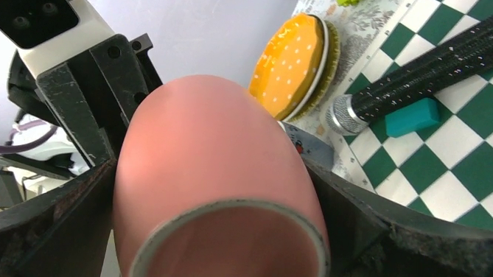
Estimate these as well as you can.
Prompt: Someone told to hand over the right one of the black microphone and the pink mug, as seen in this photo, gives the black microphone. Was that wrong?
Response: no

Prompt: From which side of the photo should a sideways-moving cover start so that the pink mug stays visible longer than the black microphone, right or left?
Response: right

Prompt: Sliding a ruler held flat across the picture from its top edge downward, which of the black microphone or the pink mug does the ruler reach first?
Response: the black microphone

